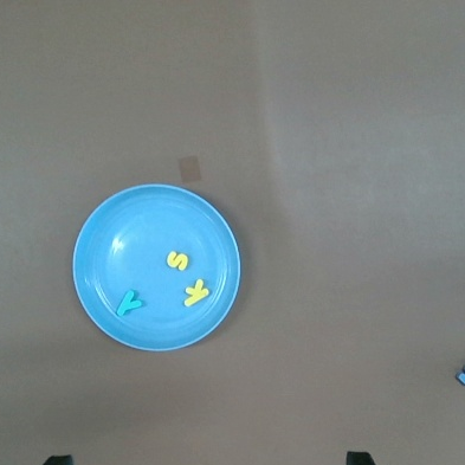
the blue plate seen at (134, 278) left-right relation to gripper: left
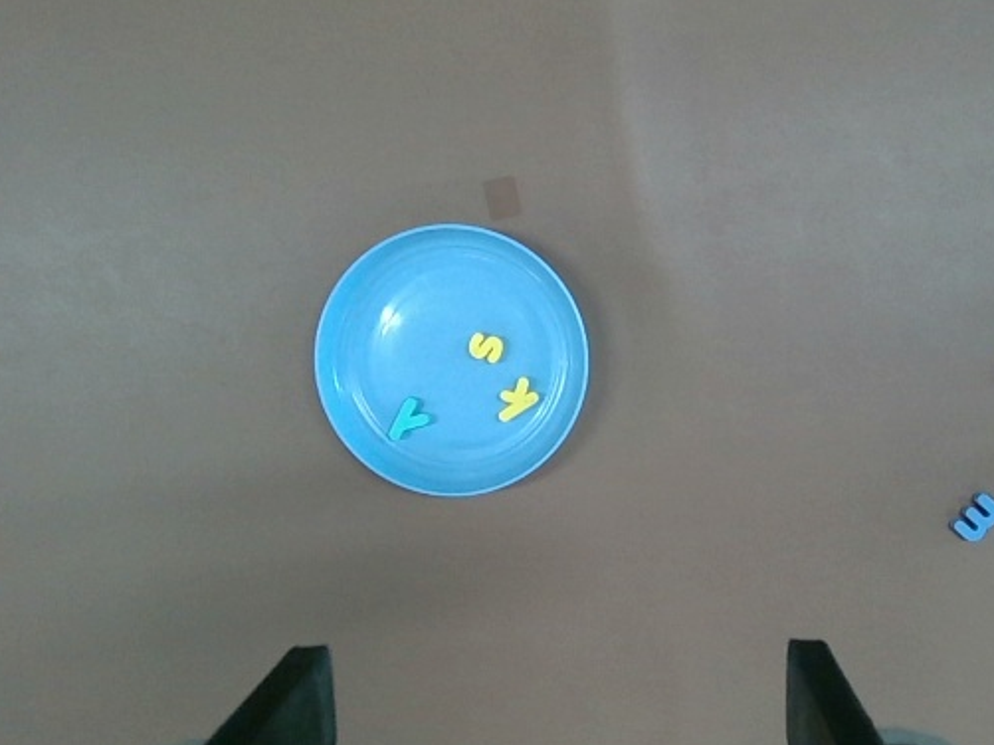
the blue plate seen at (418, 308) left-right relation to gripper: left
